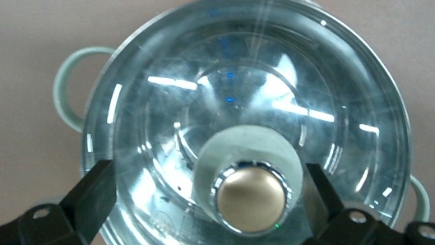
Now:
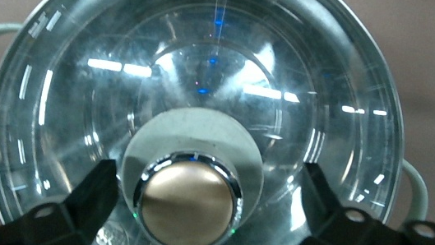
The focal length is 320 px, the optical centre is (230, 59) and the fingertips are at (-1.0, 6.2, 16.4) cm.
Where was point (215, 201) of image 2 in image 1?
[272, 197]
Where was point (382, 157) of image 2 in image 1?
[393, 172]
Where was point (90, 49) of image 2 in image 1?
[151, 69]
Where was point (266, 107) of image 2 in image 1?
[294, 121]
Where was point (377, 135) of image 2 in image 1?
[389, 152]
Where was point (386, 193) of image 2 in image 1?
[395, 204]
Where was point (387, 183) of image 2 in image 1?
[396, 195]
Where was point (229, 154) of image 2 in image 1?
[278, 162]
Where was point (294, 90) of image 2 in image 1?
[318, 108]
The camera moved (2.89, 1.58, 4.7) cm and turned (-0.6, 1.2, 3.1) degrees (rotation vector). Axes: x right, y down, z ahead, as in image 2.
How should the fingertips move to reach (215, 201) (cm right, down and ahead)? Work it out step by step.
In image 1: (272, 197)
Lens distortion: small
Without the rotation = (272, 197) rotated by (0.6, -1.2, -3.1) degrees = (272, 190)
Shift in x = 272 − 215 = 57 px
Pixels from centre = 272 − 230 = 42 px
Depth = (focal length × move right − pixels from centre × move ahead) / shift = (320 × 2.89 − 42 × 4.7) / 57 = (924.8 − 197.4) / 57 = 727.4 / 57 = 12.8 cm
Right of the camera = (x − centre x) × depth / focal length = (215 − 230) × 12.8 / 320 = -0.6 cm
Down from the camera = (y − centre y) × depth / focal length = (201 − 59) × 12.8 / 320 = 5.7 cm
From the fingertips = (right, down, depth) − fingertips = (-0.6, 5.7, 12.8) − (-1.0, 6.2, 16.4) = (0.4, -0.5, -3.6) cm
Between the fingers? maybe
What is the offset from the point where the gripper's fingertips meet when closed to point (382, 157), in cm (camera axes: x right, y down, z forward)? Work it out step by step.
In image 1: (393, 172)
Lens distortion: small
Without the rotation = (393, 172) rotated by (0.6, -1.2, -3.1) degrees = (390, 158)
Shift in x = 390 − 382 = 8 px, too small to triangulate
Depth ≈ 18.1 cm
Right of the camera = (x − centre x) × depth / focal length = (382 − 230) × 18.1 / 320 = 8.6 cm
Down from the camera = (y − centre y) × depth / focal length = (157 − 59) × 18.1 / 320 = 5.5 cm
From the fingertips = (right, down, depth) − fingertips = (8.6, 5.5, 18.1) − (-1.0, 6.2, 16.4) = (9.6, -0.7, 1.7) cm
Between the fingers? no
